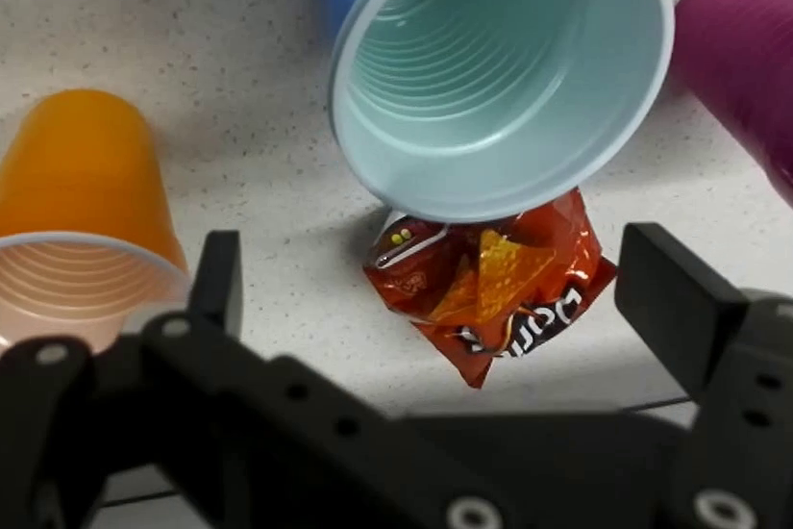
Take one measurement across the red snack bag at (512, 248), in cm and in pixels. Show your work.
True size ≈ 10.0 cm
Edges: (410, 318), (582, 202)
Size in the image = √((582 − 410)² + (318 − 202)²) = 207 px
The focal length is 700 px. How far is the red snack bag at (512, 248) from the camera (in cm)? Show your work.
Distance = focal length × true size / size in the image = 700 × 10.0 / 207 = 33.8 cm
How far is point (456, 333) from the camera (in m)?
0.35
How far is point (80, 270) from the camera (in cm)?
26.5
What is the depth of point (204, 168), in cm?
33.0
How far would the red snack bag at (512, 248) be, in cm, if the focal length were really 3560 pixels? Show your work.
Distance = focal length × true size / size in the image = 3560 × 10.0 / 207 = 172.0 cm
